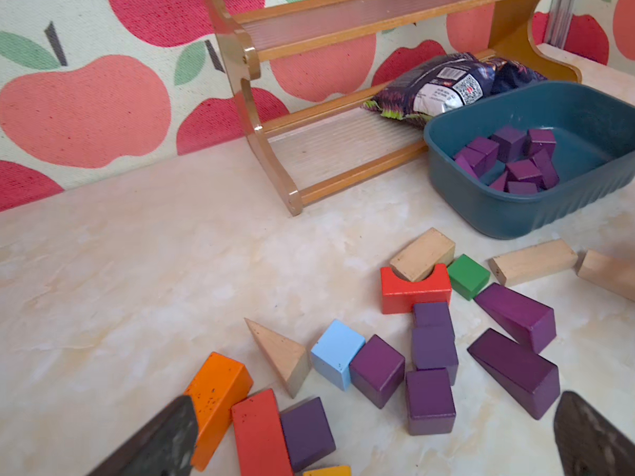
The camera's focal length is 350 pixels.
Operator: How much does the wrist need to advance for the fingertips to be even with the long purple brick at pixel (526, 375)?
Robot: 11.0 centimetres
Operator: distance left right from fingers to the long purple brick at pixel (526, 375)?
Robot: Right 11.0 centimetres
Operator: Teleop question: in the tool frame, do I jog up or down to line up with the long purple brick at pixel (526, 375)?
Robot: Down
